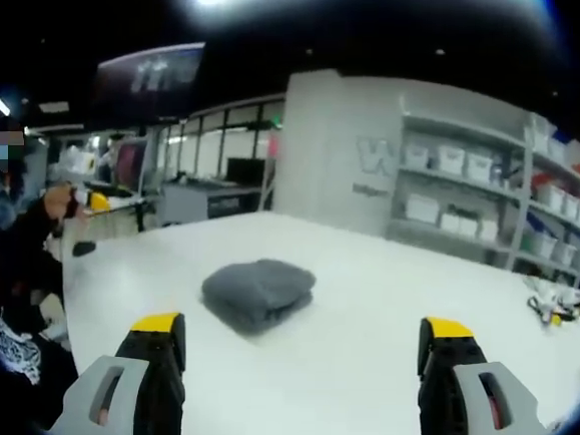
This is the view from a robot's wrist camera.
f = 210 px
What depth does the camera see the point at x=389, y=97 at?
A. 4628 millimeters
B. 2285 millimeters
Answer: B
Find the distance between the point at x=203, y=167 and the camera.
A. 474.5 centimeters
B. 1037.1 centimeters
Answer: A
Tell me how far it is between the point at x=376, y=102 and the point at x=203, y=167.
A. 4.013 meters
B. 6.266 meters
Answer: A
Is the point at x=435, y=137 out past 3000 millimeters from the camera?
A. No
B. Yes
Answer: A
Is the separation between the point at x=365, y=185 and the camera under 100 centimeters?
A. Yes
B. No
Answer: B
